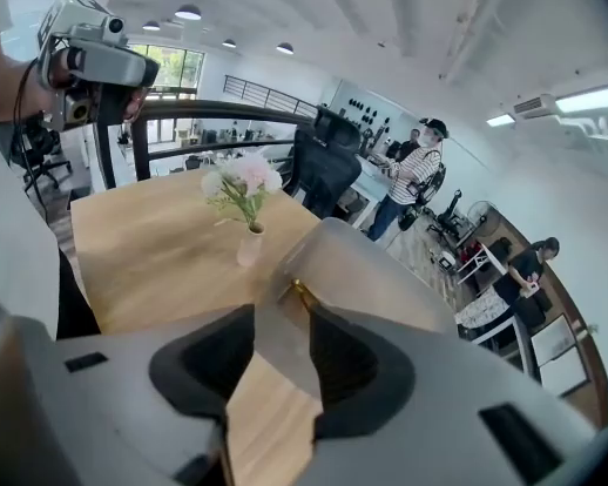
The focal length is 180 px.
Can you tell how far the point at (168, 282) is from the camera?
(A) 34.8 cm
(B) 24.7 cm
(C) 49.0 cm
(A) 34.8 cm
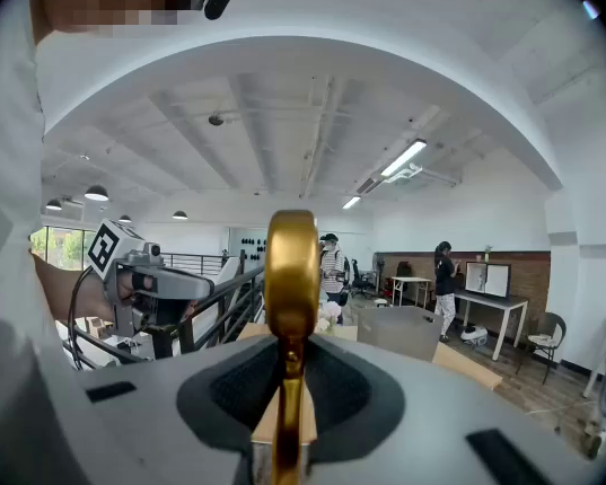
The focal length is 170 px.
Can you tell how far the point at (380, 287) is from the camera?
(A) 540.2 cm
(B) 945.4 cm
(A) 540.2 cm
